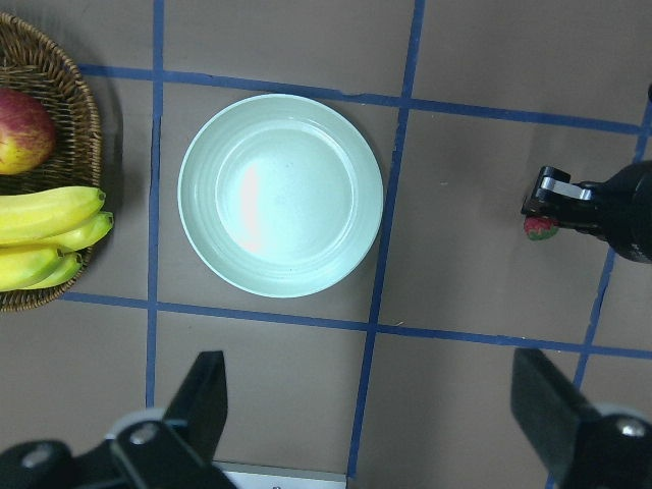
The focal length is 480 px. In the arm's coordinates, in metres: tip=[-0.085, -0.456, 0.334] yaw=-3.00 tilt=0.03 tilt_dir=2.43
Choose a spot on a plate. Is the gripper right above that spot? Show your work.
Plate: at (279, 196)
Going straight down, the gripper lands at: (346, 208)
Offset right in the picture ≈ -0.066 m
Offset up in the picture ≈ 0.013 m
Picture right, in the arm's axes = (cos(yaw), sin(yaw)) = (cos(-3.00), sin(-3.00)) = (-0.990, -0.141)
Picture up, in the arm's axes = (-sin(yaw), cos(yaw)) = (0.141, -0.990)
Move = offset right * picture right + offset up * picture up = -0.066 * (-0.990, -0.141) + 0.013 * (0.141, -0.990) = (0.067, -0.004) m
Target = tip + move = (-0.085, -0.456) + (0.067, -0.004) = (-0.018, -0.460) m
Length of the move = sqrt(0.067^2 + (-0.004)^2) = 0.067 m
Lined up (within 0.02 m)? 0.067 >= 0.02, so no
